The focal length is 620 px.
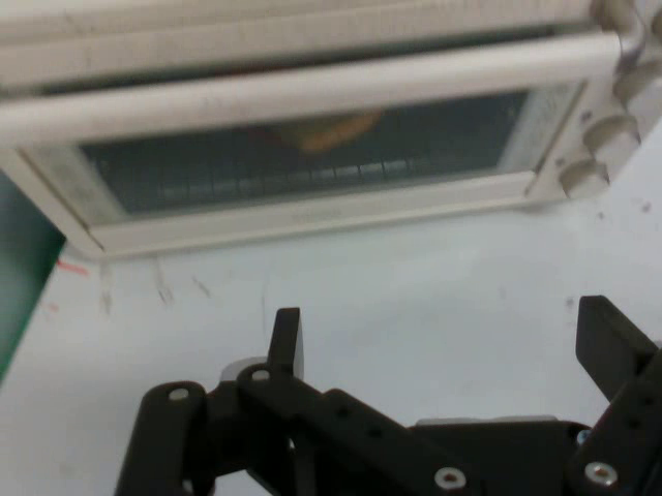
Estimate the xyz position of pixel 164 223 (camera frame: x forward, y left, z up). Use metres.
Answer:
(0.580, 0.154, 0.022)

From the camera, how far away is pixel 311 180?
565 millimetres

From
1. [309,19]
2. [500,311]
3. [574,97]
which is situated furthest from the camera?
[500,311]

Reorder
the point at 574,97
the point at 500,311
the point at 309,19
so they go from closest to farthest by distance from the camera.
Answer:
1. the point at 309,19
2. the point at 574,97
3. the point at 500,311

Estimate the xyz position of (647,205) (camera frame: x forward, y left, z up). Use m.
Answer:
(0.661, -0.330, 0.044)

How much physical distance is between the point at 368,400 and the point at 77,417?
0.263m

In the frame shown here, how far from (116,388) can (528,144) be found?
43.1cm

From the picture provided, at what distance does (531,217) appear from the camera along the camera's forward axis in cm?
65.6

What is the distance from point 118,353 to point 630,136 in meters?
0.491

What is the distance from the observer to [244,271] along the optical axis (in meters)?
0.634

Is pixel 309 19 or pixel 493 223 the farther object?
pixel 493 223

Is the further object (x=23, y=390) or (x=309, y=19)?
(x=23, y=390)

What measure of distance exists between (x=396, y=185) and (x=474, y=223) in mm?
113

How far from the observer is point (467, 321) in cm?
60.1

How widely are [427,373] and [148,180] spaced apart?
30.0 centimetres

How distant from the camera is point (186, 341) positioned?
23.64 inches

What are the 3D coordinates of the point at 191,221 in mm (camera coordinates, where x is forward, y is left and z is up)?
(585, 131, 24)

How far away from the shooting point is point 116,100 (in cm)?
34.6

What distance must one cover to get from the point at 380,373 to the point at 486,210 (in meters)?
0.211

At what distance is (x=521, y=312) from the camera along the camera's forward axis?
0.604 metres

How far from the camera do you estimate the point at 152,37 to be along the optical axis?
0.354 metres

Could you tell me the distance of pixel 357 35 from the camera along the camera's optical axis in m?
0.373

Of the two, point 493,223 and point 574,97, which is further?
point 493,223
